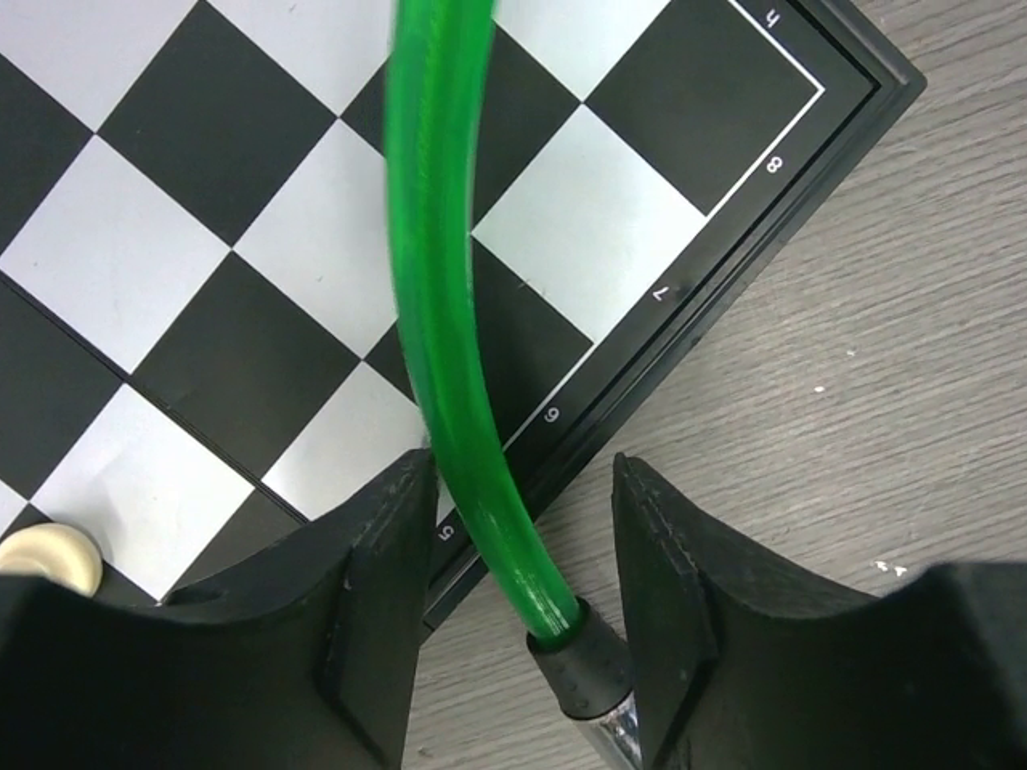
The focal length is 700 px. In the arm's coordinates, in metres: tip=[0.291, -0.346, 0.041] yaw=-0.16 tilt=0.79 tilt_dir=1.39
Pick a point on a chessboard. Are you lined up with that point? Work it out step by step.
Chessboard: at (130, 372)
Spot straight below the gripper: (519, 472)
Error right in the picture ≈ -0.084 m
Error up in the picture ≈ 0.021 m
Picture right, in the arm's axes = (cos(yaw), sin(yaw)) = (cos(-0.16), sin(-0.16)) = (0.987, -0.159)
Picture up, in the arm's axes = (-sin(yaw), cos(yaw)) = (0.159, 0.987)
Move = error right · picture right + error up · picture up = -0.084 · (0.987, -0.159) + 0.021 · (0.159, 0.987) = (-0.080, 0.034) m
Goal = tip + move = (0.291, -0.346) + (-0.080, 0.034) = (0.211, -0.312) m
Distance to move = √((-0.080)² + 0.034²) = 0.087 m
Lined up (within 0.02 m)? 0.087 ≥ 0.02, so no
